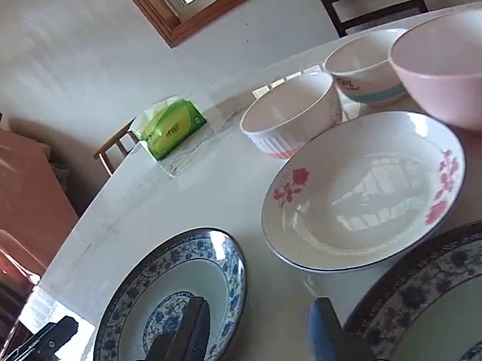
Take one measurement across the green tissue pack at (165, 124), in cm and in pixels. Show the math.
Real span ≈ 12.9 cm
Edges: (143, 144), (192, 102)
Span in pixels = √((192 - 143)² + (144 - 102)²) = 65 px
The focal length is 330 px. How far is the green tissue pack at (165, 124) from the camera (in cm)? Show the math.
Distance = focal length × real span / span in pixels = 330 × 12.9 / 65 = 65.5 cm
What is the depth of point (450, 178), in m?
0.203
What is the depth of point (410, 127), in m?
0.256
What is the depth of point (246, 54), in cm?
123.2
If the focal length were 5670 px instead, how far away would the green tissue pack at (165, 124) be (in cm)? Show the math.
Distance = focal length × real span / span in pixels = 5670 × 12.9 / 65 = 1125.3 cm
